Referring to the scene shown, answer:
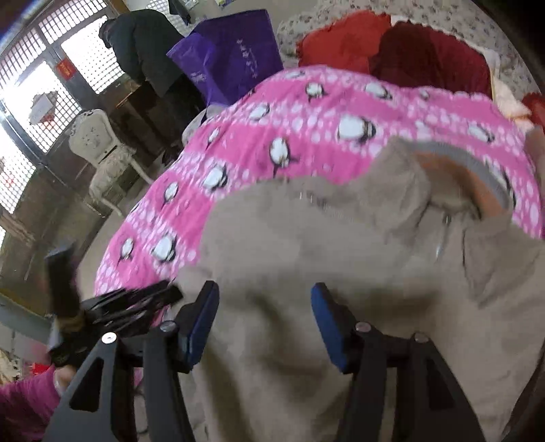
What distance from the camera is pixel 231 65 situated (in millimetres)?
448

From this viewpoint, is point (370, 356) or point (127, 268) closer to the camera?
point (370, 356)

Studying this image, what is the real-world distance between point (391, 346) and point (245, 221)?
0.17 m

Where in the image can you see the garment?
[340, 259]

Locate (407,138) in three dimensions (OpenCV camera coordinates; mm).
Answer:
(154, -101, 168)

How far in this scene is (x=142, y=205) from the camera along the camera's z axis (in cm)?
36.8

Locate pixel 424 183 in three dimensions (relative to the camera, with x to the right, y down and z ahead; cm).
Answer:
(14.3, -4.4, 14.2)

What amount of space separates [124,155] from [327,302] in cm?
178.7

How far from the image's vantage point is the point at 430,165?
0.14 metres

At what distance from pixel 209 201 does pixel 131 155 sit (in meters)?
1.54

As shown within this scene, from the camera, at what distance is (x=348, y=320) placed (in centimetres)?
8.2

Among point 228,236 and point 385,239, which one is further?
point 228,236

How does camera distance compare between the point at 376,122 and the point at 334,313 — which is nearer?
the point at 334,313

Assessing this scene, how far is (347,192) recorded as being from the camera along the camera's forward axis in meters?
0.20

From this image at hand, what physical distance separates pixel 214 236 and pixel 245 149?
15.9cm

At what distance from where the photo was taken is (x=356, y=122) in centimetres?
20.8

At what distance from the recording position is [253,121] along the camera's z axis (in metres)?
0.32

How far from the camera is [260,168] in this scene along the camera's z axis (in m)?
0.28
